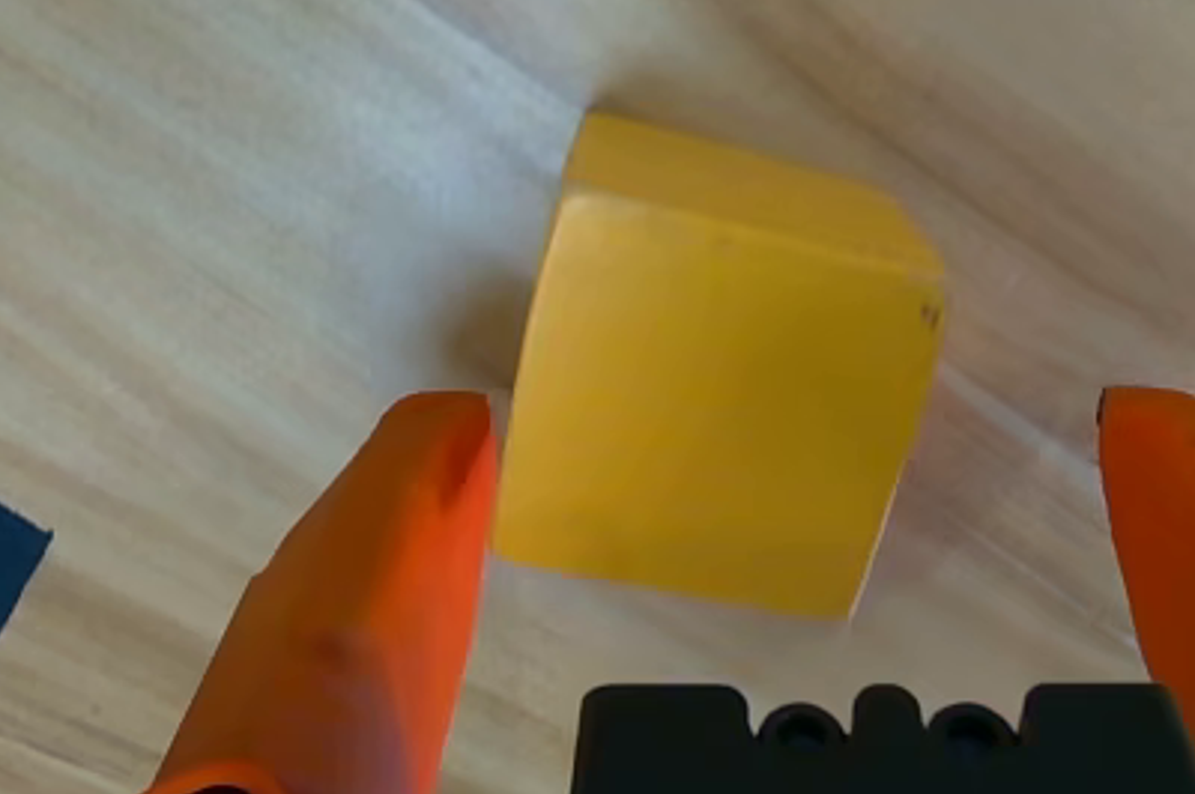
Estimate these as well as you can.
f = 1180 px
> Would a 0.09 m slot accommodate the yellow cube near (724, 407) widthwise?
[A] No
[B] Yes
B
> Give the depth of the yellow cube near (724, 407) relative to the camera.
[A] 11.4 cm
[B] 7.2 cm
A
